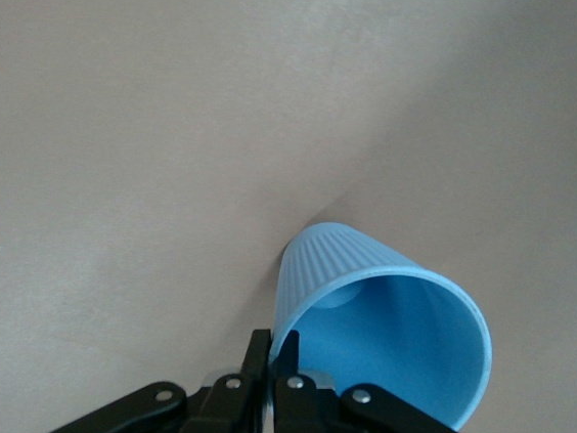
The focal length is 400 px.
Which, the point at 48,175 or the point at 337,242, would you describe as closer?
the point at 337,242

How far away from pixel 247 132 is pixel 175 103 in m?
0.043

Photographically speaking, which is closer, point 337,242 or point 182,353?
point 337,242

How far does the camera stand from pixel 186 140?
0.756 ft

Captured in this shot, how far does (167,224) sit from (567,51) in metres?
0.263

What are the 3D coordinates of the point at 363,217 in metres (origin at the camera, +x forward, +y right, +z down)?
(0.243, 0.046, 0.001)

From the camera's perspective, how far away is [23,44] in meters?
0.218

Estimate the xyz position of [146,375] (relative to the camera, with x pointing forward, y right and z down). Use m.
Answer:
(0.251, -0.089, 0.100)

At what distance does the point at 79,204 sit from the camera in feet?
0.763

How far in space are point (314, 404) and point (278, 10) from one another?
0.665ft

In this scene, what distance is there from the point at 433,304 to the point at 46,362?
0.231m

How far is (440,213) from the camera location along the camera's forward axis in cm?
24.5

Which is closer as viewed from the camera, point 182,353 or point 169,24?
point 169,24

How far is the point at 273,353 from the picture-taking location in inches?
5.40

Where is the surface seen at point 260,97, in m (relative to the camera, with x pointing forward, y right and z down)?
(0.229, -0.016, -0.068)

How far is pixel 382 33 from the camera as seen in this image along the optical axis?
22.7cm

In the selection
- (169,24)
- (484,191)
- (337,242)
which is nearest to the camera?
(337,242)

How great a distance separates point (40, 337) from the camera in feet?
0.798

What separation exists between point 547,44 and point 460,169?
9.0cm

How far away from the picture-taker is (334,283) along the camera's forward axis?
0.442 feet

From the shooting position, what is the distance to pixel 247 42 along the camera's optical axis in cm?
22.4

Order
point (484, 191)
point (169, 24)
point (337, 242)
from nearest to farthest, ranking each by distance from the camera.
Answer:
1. point (337, 242)
2. point (169, 24)
3. point (484, 191)

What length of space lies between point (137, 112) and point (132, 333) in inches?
5.25
